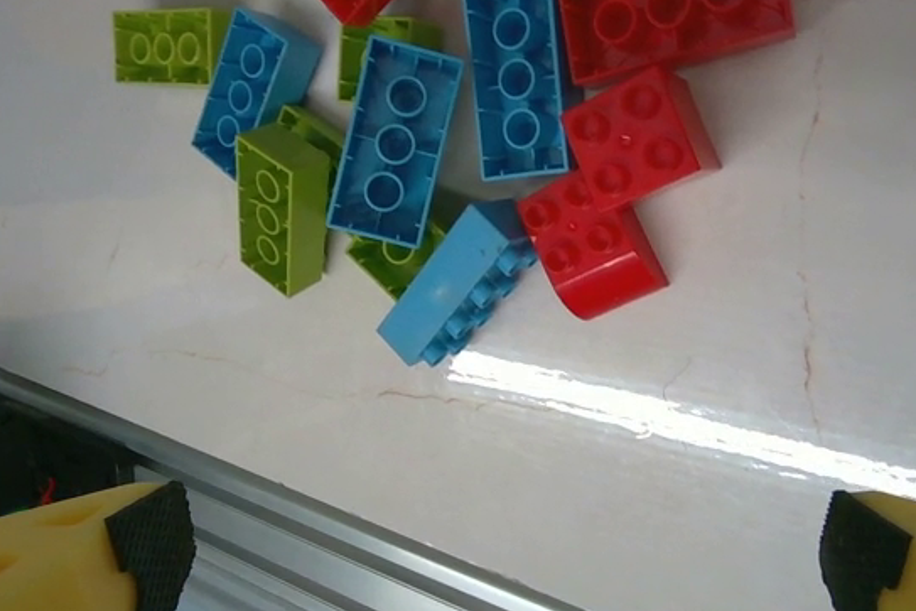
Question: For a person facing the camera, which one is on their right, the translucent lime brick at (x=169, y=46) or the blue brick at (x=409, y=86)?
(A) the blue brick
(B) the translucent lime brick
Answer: B

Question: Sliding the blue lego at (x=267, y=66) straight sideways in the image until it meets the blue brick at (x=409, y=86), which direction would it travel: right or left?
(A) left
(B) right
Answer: B

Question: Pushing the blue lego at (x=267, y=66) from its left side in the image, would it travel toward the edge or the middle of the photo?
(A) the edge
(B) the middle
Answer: B

